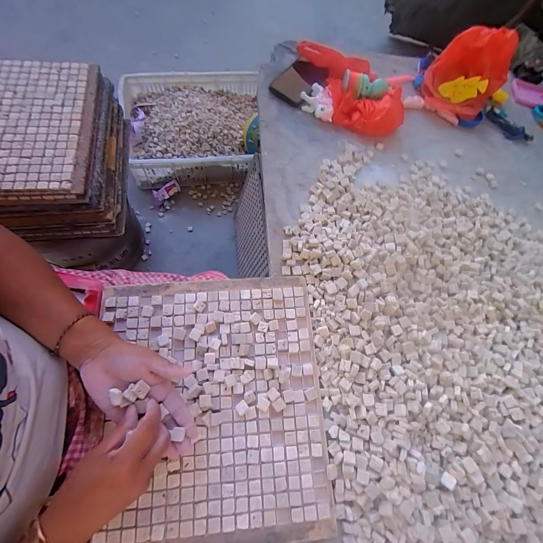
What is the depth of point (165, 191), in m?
1.006
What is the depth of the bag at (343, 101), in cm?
64.2
